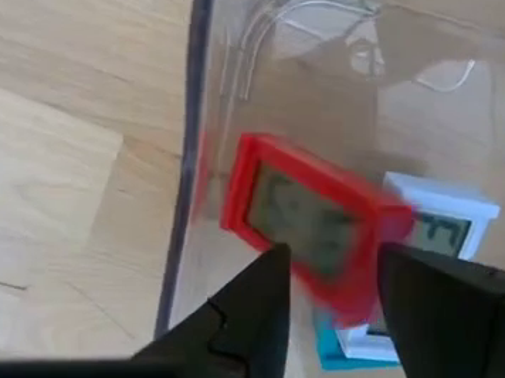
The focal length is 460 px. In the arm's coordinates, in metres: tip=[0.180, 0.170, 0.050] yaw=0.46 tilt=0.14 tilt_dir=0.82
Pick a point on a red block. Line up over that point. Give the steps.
Red block: pixel (312, 217)
Going straight down, the gripper lands at: (321, 224)
Gap right in the image ≈ -0.002 m
Gap up in the image ≈ 0.001 m
Image right, in the arm's axes = (cos(yaw), sin(yaw)) = (cos(0.46), sin(0.46)) = (0.896, 0.444)
Image up, in the arm's axes = (-sin(yaw), cos(yaw)) = (-0.444, 0.896)
Move = gap right * image right + gap up * image up = -0.002 * (0.896, 0.444) + 0.001 * (-0.444, 0.896) = (-0.002, 0.000) m
New position = tip + move = (0.180, 0.170) + (-0.002, 0.000) = (0.178, 0.170) m
Distance to move = sqrt((-0.002)^2 + 0.000^2) = 0.002 m
Already lined up (within 0.02 m)? 0.002 < 0.02, so yes
